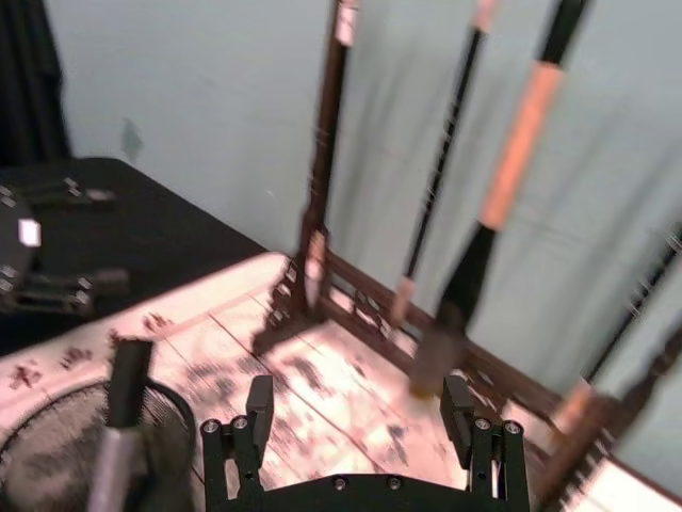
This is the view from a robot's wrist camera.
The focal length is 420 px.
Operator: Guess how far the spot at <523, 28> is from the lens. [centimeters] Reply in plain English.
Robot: The camera is separated from the spot at <523, 28> by 30 cm.
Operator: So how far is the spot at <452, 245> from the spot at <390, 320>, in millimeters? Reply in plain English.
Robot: The spot at <452, 245> and the spot at <390, 320> are 121 mm apart.
